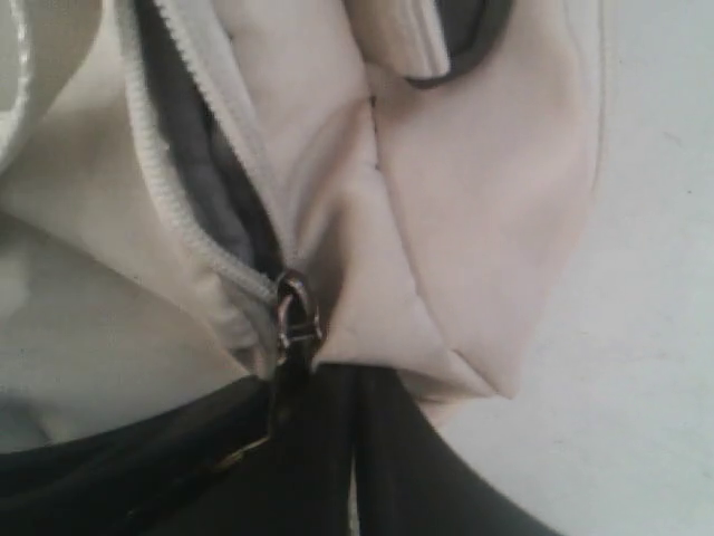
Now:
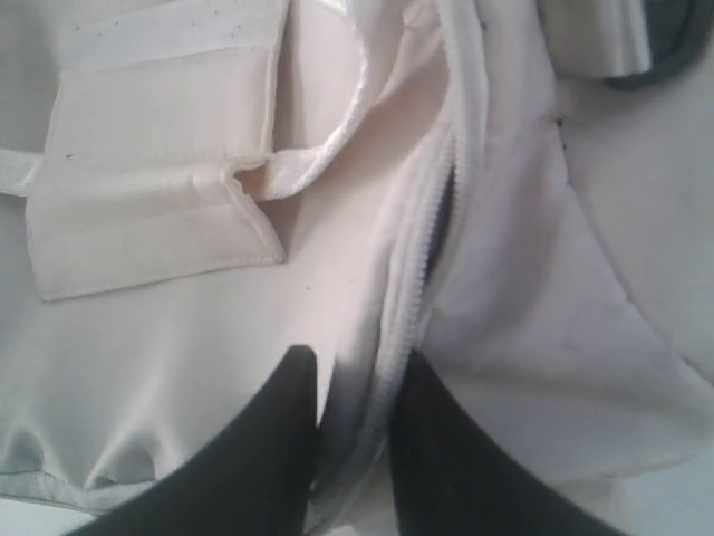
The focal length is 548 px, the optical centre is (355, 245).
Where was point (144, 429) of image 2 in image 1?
out of view
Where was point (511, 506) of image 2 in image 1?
on the gripper
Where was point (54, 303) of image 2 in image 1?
out of view
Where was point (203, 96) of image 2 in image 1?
out of view
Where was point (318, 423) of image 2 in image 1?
on the gripper
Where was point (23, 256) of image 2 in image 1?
out of view
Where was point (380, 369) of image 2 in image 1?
moved
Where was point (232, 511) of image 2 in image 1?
on the gripper
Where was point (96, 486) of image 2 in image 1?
out of view
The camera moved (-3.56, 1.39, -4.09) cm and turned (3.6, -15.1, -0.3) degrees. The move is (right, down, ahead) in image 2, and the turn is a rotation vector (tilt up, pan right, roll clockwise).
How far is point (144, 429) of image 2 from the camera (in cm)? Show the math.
Match in image 1: out of view, so can't triangulate
Estimated depth ≈ 17.2 cm
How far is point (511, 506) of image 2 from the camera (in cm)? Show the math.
Match in image 1: it moves with the camera, so can't triangulate
Estimated depth ≈ 6.6 cm
